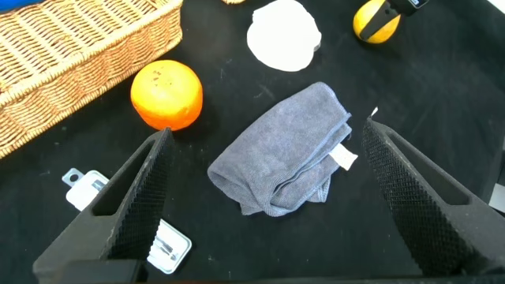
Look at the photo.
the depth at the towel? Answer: About 28.8 cm
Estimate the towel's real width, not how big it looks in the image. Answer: About 12.0 cm
